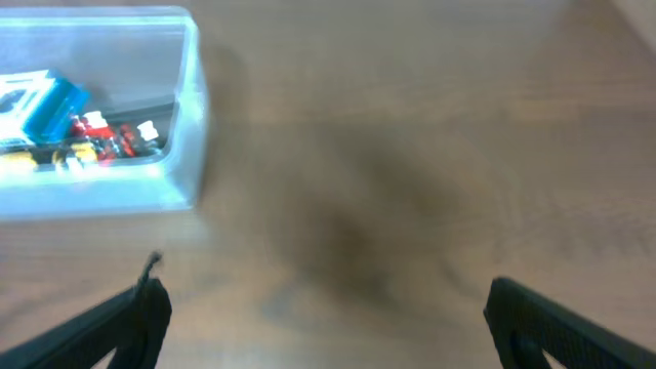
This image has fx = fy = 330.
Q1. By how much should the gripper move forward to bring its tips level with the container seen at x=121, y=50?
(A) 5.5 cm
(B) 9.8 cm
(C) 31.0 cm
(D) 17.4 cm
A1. (C) 31.0 cm

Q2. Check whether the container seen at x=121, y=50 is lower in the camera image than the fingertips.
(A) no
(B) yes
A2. (A) no

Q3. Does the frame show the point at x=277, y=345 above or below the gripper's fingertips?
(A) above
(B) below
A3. (B) below

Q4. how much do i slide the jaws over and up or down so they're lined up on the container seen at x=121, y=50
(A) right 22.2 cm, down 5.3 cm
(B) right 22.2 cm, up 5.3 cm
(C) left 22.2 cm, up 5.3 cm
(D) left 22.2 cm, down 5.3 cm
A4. (C) left 22.2 cm, up 5.3 cm

